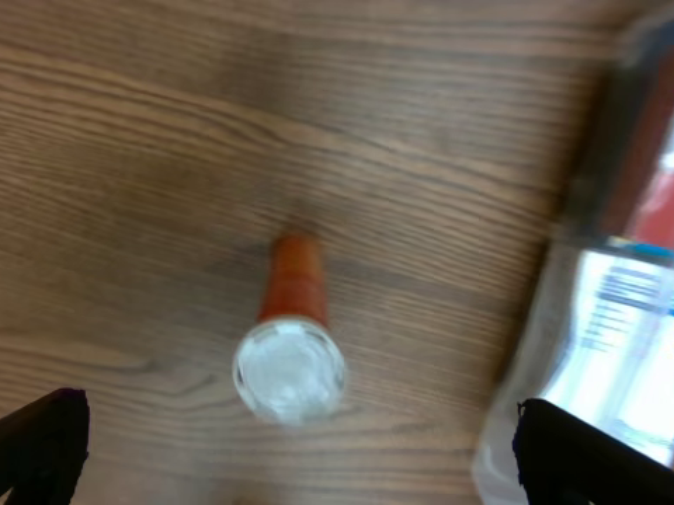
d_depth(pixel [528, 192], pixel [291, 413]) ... 116mm.
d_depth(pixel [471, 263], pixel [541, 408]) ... 184mm.
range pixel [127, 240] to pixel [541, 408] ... 235mm.
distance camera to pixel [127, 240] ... 257mm.
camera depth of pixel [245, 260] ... 265mm.
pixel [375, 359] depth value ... 286mm.
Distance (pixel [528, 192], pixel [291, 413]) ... 191mm.
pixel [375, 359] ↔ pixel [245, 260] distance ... 102mm.
